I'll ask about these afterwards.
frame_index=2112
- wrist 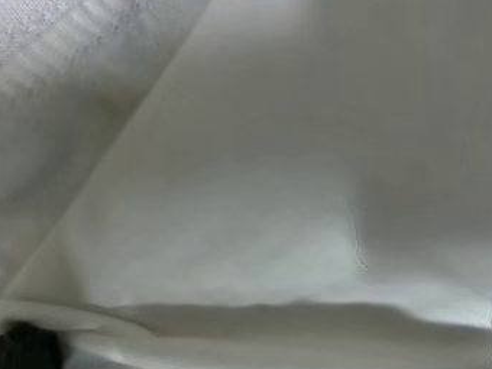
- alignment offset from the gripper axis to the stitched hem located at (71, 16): 3.4 centimeters to the left / 6.2 centimeters up
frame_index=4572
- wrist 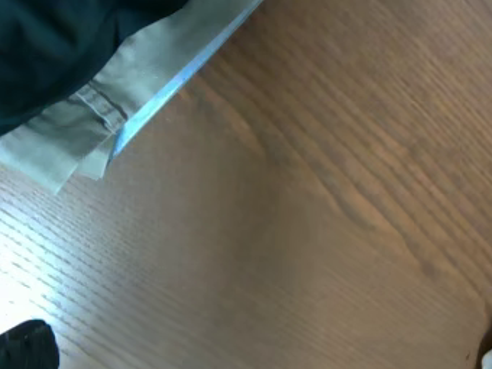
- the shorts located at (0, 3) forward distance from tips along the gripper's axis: 14.0 centimeters
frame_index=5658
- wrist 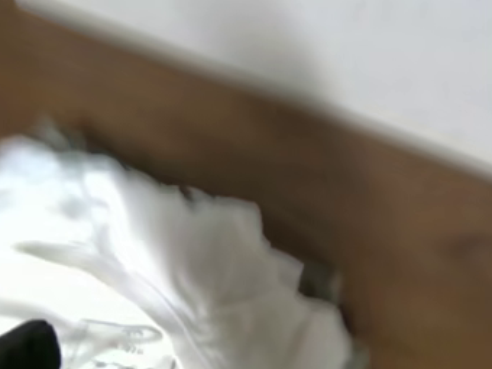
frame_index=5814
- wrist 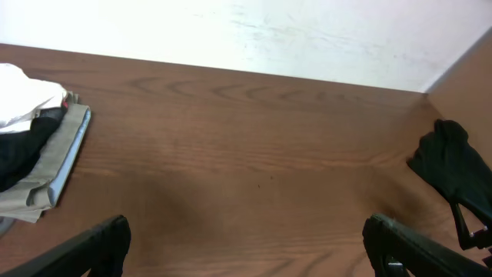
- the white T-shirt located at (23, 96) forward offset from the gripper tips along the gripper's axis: 28.7 centimeters
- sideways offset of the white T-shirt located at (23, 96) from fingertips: 33.5 centimeters to the left
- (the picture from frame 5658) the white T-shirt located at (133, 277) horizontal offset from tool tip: 9.0 centimeters to the left
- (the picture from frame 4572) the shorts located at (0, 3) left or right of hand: Left
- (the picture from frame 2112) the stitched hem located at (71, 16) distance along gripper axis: 1.2 centimeters
